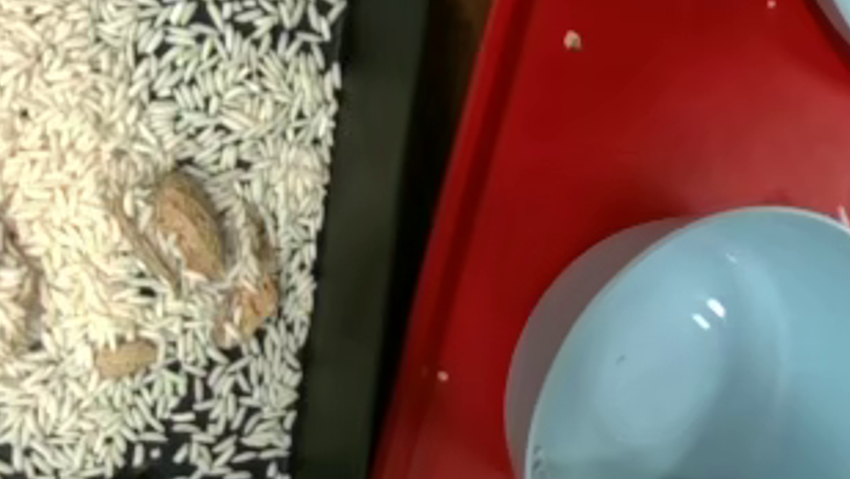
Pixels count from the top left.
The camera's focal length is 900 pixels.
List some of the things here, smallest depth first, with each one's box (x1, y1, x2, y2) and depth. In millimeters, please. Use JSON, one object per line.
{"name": "dried shiitake mushroom", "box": [154, 171, 226, 278], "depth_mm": 201}
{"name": "dried shiitake mushroom", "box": [96, 339, 160, 380], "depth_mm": 206}
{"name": "dried shiitake mushroom", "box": [215, 198, 281, 350], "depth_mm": 216}

